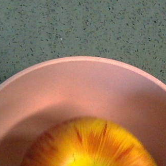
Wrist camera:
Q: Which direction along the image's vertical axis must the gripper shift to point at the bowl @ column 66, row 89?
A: Up
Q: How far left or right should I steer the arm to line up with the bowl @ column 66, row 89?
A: Left by 5 mm
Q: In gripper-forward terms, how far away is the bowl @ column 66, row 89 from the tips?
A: About 44 mm
